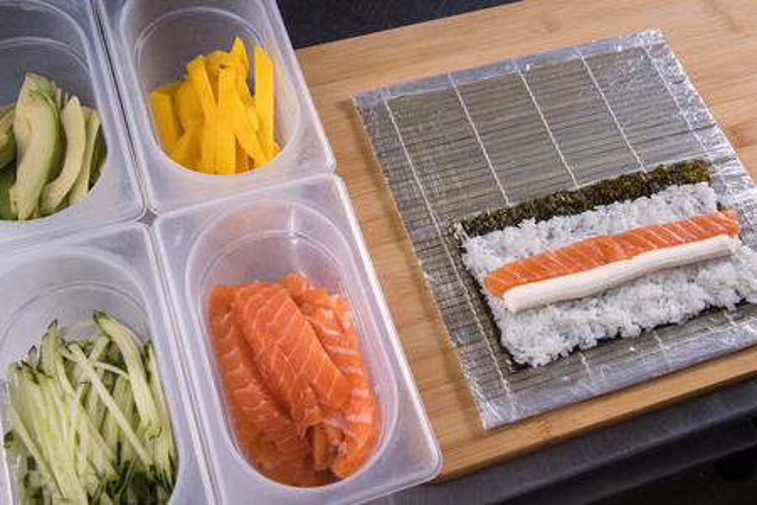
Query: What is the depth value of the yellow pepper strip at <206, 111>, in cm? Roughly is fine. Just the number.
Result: 72
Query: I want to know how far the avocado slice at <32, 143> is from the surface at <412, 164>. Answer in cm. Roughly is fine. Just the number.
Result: 25
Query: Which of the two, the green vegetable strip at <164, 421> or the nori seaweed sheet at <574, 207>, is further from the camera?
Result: nori seaweed sheet
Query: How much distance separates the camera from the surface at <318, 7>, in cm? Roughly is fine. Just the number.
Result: 88
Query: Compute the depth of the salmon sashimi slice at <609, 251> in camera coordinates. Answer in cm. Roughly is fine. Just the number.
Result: 73
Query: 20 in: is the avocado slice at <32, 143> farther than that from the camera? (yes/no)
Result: Yes
